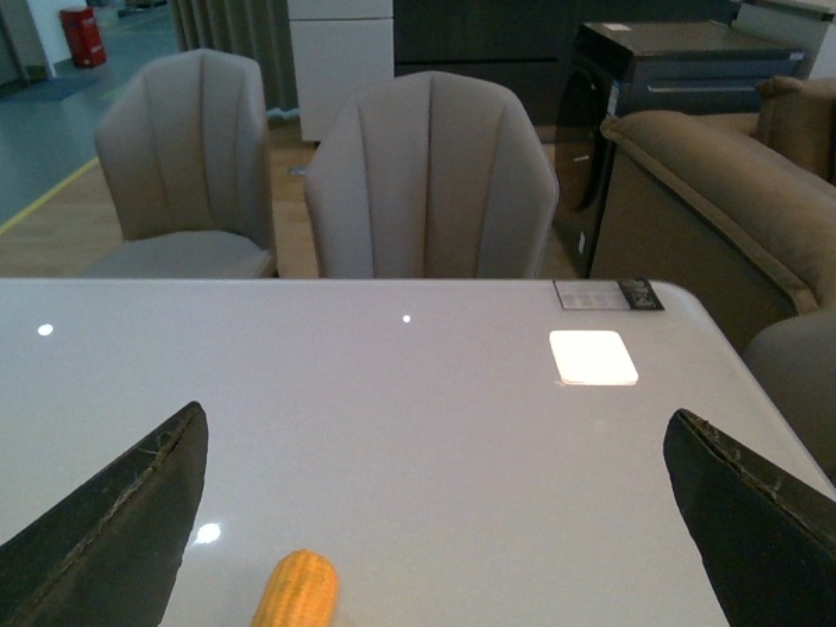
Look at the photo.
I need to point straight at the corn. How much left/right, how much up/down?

left: 0.068 m, then down: 0.279 m

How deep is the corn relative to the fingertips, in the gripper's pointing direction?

0.137 m

